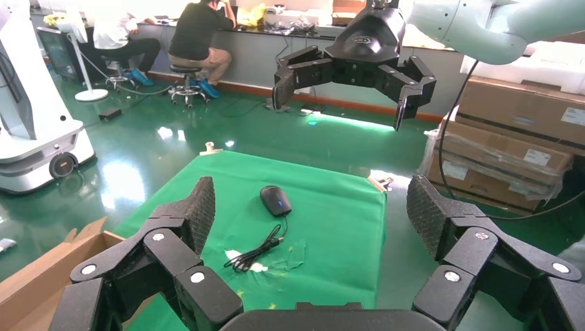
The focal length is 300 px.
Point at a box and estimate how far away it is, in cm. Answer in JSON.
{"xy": [530, 113], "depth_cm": 161.8}
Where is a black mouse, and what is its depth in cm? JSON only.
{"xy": [274, 199], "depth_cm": 75.3}
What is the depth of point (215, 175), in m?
0.86
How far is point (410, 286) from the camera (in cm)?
148.7
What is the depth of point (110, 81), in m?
3.76
